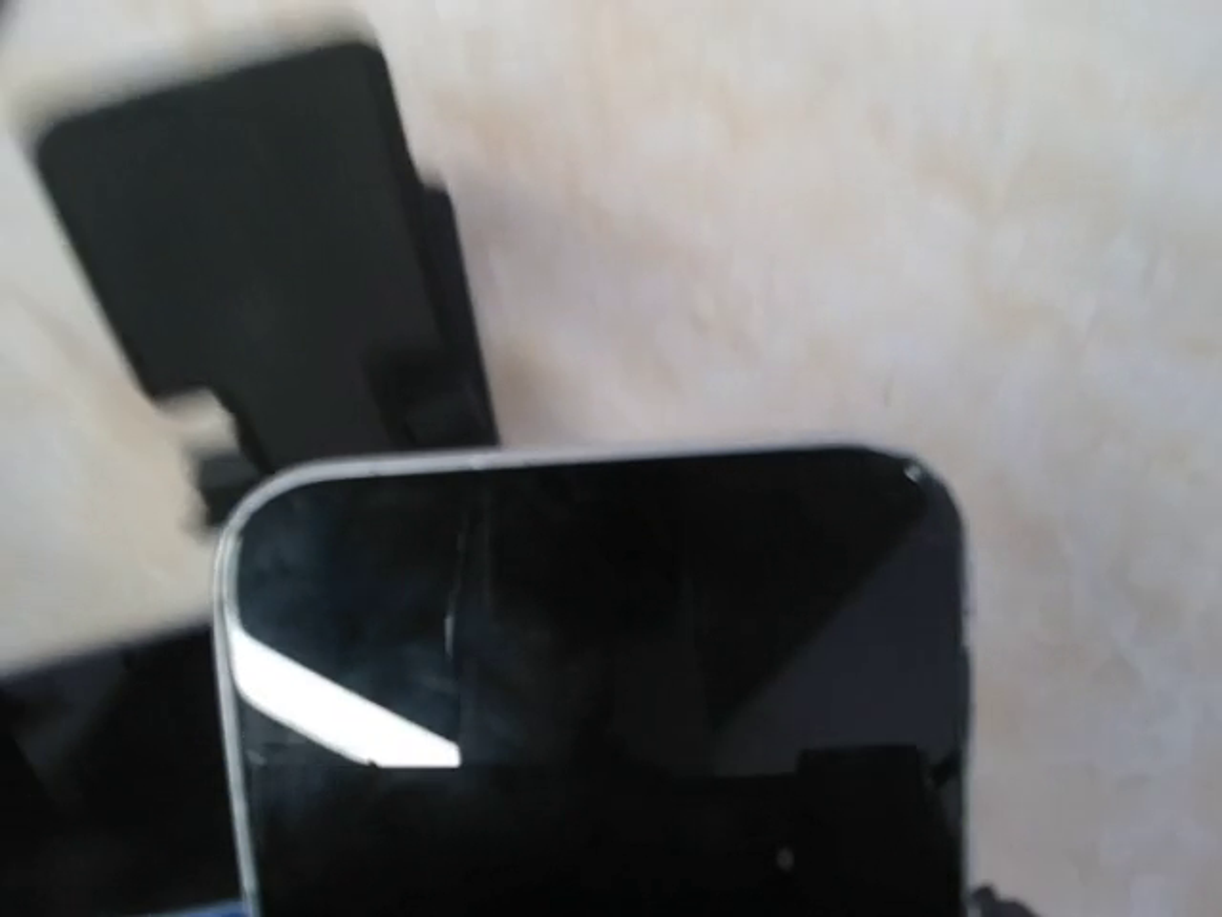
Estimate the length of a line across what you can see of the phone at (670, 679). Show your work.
Real size ≈ 7.1 cm
Edges: (222, 681), (969, 679)
Apparent size = sqrt((969 - 222)^2 + (681 - 679)^2) = 747 px
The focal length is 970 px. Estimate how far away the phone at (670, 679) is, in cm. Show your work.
Depth = focal length * real size / apparent size = 970 * 7.1 / 747 = 9.2 cm
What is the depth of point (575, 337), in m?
0.266
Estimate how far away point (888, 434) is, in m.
0.253
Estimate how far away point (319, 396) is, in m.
0.202
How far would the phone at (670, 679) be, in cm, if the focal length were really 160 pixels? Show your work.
Depth = focal length * real size / apparent size = 160 * 7.1 / 747 = 1.5 cm
